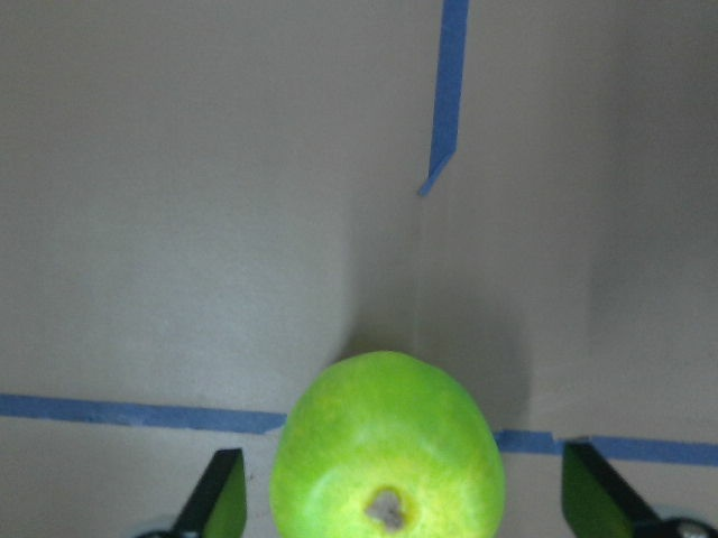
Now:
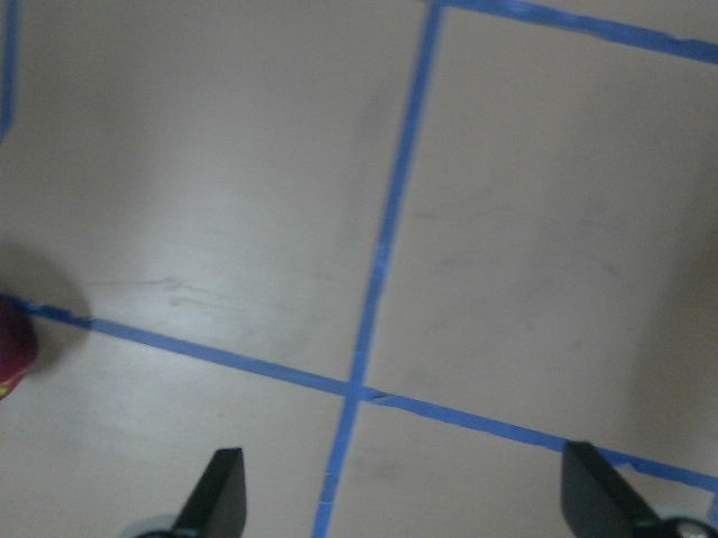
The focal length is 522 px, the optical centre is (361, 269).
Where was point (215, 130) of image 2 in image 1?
out of view
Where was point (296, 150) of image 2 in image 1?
out of view
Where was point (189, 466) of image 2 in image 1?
out of view
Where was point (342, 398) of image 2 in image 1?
out of view
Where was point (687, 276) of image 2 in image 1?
out of view
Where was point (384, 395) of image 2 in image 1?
out of view
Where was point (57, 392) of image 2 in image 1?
out of view
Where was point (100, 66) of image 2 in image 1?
[593, 45]
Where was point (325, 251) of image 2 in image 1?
out of view
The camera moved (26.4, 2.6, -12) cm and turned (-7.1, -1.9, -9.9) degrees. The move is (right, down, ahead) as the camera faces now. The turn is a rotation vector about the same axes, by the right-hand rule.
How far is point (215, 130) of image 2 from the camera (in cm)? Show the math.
Match in image 1: out of view, so can't triangulate
Depth ≈ 30.6 cm
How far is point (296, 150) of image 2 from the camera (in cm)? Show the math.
Match in image 1: out of view, so can't triangulate
Depth ≈ 30.4 cm
